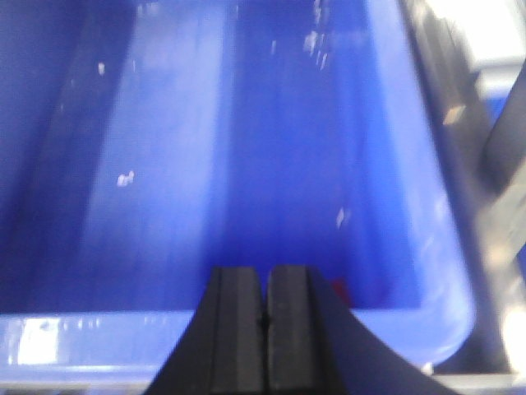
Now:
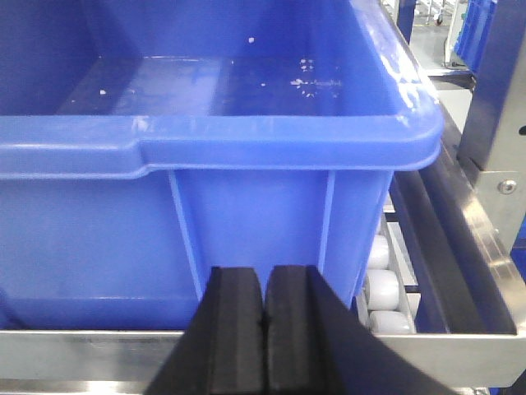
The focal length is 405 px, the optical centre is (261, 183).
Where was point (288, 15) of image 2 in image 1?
out of view
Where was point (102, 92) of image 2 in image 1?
[100, 66]
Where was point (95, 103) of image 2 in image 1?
[95, 84]
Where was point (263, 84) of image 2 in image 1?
[274, 42]
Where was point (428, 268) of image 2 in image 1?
hidden
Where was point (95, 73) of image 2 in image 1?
[88, 36]
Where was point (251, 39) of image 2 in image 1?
out of view
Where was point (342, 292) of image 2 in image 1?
hidden
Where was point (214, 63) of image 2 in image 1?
[218, 10]
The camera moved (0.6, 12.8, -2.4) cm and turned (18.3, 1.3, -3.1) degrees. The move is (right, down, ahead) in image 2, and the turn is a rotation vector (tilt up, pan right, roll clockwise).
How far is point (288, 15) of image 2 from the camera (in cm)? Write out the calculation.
In image 1: out of view, so can't triangulate
Depth ≈ 58.2 cm
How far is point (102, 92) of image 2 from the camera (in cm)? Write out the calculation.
In image 1: (100, 66)
Lens distortion: small
With the camera's turn undone = (100, 66) rotated by (-18.3, -1.3, 3.1) degrees = (99, 190)
Parallax in y = 190 − 92 = 98 px
Pixels from centre = 190 − 183 = 7 px
Depth = (focal length × move down − pixels from centre × move ahead) / parallax = (405 × 12.8 − 7 × (-2.4)) / 98 = (5184 − (-16.8)) / 98 = 5200.8 / 98 = 53.1 cm
